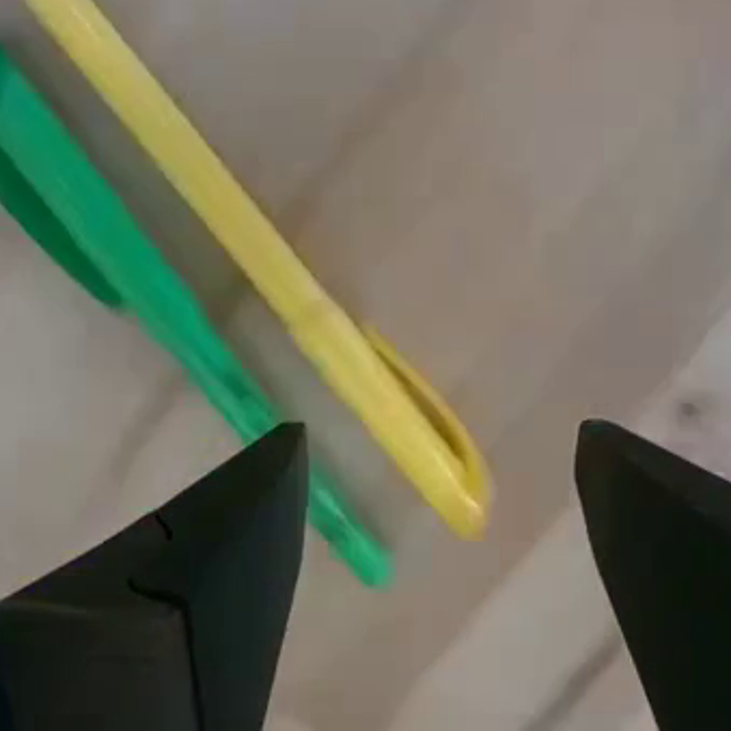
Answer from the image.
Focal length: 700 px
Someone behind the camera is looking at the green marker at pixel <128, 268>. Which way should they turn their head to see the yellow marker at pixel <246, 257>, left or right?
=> right
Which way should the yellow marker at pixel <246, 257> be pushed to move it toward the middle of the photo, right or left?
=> right
